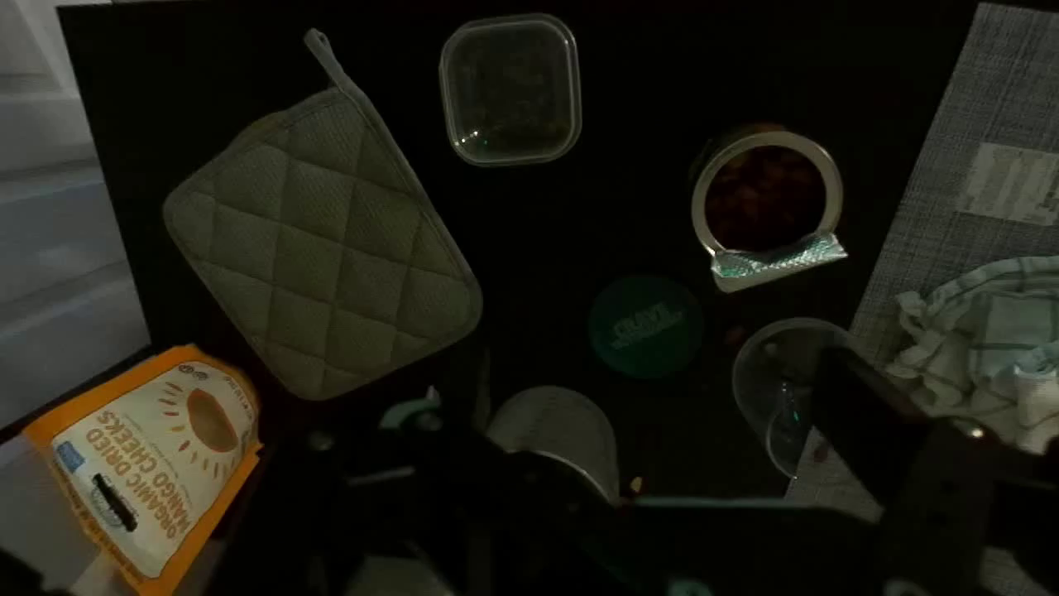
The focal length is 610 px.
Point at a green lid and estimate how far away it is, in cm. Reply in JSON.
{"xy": [645, 317], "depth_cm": 46.1}
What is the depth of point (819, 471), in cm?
49.0
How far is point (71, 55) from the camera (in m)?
0.46
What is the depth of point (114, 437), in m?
0.42
